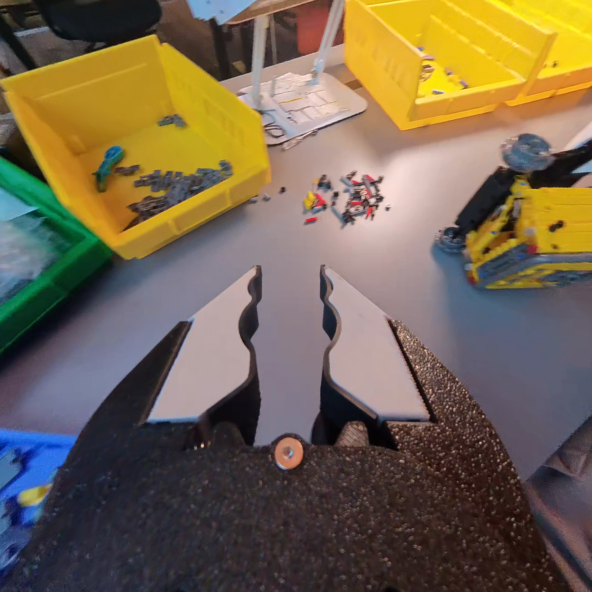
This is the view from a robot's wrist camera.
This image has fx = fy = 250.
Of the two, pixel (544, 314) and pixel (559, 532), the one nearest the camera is pixel (559, 532).
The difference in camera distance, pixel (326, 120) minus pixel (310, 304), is 149 mm.
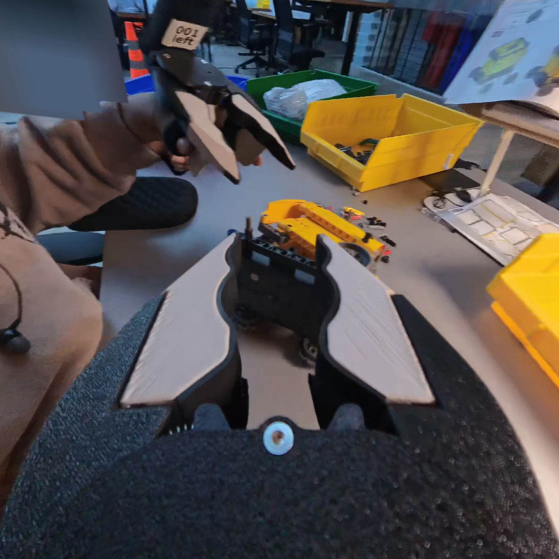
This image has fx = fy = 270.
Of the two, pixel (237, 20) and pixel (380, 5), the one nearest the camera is pixel (380, 5).
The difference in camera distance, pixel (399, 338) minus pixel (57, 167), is -229 mm.
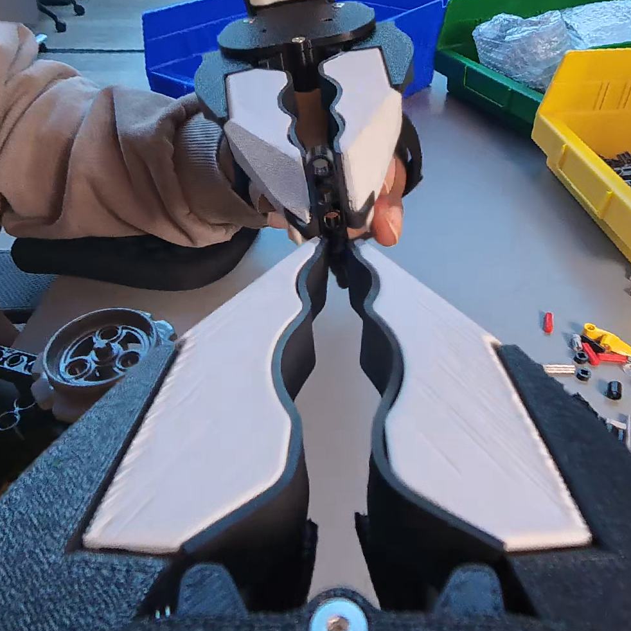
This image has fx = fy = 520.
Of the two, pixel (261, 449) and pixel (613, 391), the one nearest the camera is pixel (261, 449).
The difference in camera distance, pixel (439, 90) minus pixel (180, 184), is 286 mm.
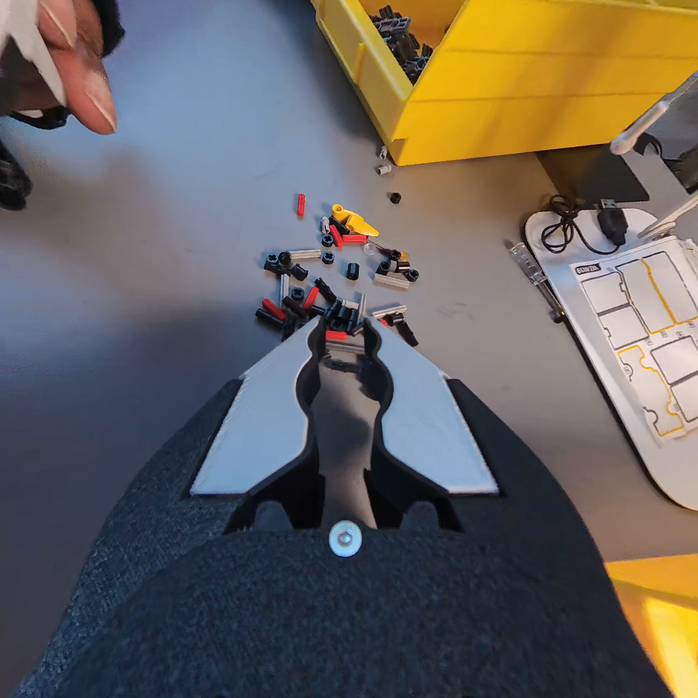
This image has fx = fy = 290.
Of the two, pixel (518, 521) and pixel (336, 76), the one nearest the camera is pixel (518, 521).
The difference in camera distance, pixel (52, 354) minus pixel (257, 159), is -68 mm.
